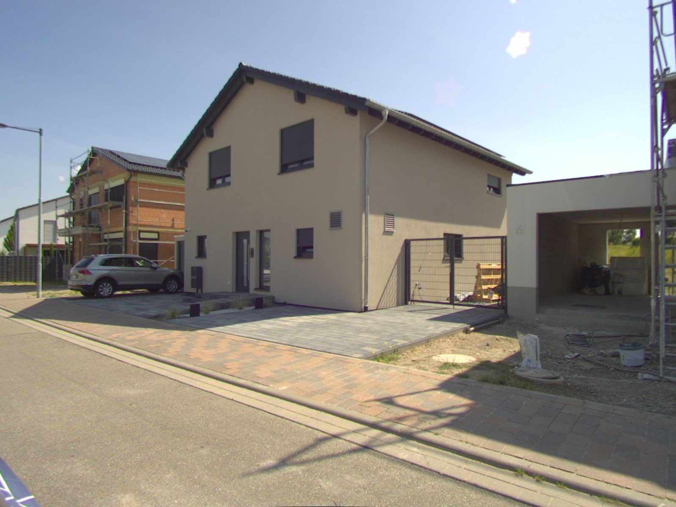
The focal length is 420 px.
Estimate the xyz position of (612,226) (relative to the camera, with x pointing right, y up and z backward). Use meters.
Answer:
(10.10, 0.97, -15.80)

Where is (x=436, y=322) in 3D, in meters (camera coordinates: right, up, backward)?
(2.02, -1.38, -8.75)

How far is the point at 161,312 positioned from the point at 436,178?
925cm

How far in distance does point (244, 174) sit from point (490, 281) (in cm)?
900

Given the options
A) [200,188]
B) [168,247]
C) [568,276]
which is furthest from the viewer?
[168,247]

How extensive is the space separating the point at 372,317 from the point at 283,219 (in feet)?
15.9

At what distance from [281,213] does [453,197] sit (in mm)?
6002

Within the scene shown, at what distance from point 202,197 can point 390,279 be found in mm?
8650

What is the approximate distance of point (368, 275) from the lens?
11025mm

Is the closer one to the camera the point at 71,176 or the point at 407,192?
the point at 407,192

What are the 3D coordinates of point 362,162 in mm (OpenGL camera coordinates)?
(642, 2326, -11042)

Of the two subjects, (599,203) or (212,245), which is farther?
(212,245)

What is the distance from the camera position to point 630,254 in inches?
576

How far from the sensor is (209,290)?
52.3 ft

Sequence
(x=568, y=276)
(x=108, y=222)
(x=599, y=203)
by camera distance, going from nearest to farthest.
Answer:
(x=599, y=203)
(x=568, y=276)
(x=108, y=222)

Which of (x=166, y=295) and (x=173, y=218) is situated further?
(x=173, y=218)

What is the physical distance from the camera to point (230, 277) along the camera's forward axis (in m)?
15.0

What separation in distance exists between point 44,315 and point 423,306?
1011 cm

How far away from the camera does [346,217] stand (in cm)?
1126

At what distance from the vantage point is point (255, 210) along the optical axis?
1402 centimetres

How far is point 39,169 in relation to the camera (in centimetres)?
1604

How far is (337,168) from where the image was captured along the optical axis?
37.8 ft

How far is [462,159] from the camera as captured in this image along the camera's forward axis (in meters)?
15.2
